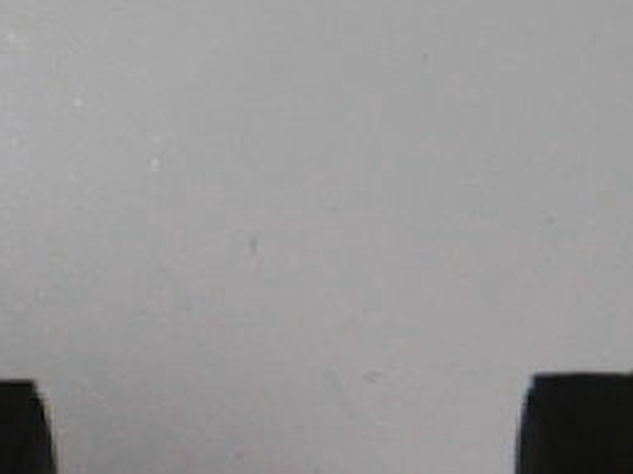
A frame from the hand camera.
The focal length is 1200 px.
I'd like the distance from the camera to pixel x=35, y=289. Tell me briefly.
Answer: Estimated at 410 mm.
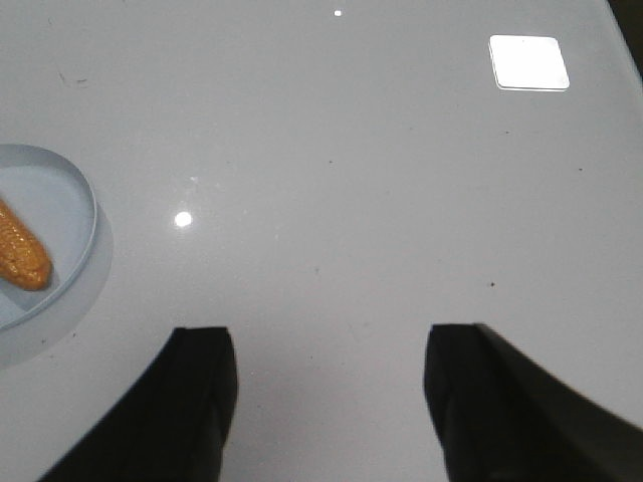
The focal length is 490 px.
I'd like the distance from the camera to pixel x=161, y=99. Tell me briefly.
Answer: Estimated at 510 mm.
